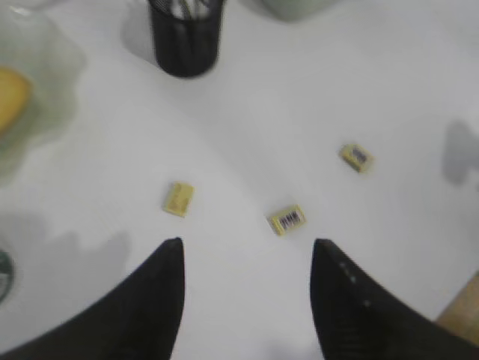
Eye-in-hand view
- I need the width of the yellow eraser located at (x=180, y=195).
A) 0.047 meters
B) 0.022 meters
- B
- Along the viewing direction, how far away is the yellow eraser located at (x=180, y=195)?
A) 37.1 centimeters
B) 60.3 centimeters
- A
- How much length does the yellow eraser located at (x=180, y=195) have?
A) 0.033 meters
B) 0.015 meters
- A
